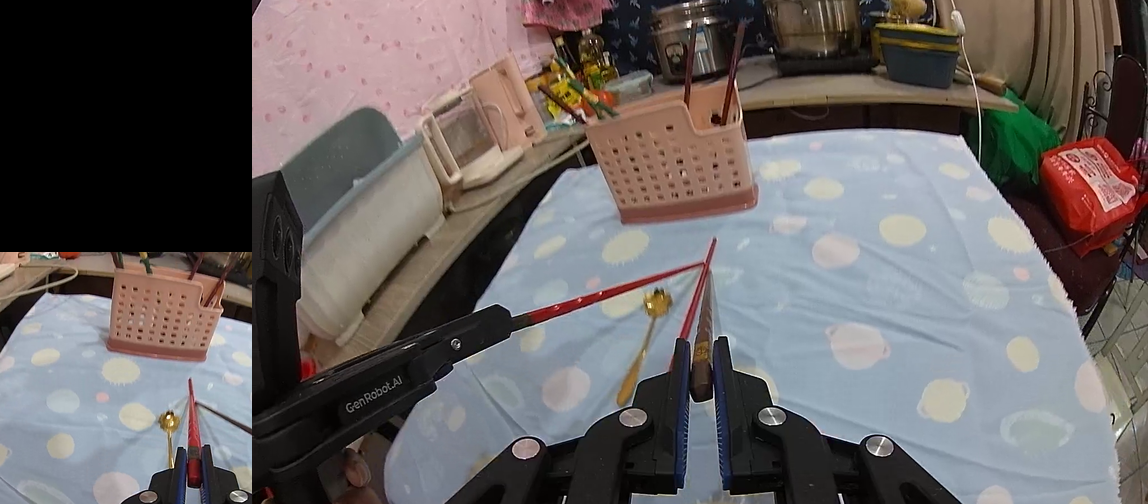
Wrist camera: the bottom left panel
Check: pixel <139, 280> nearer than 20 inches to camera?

yes

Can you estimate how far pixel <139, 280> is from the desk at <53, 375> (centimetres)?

approximately 19.2 centimetres

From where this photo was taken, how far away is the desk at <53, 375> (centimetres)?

approximately 34.6 centimetres

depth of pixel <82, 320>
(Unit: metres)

approximately 0.482 metres

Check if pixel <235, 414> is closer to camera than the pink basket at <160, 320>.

yes

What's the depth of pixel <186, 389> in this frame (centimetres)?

approximately 34.1 centimetres

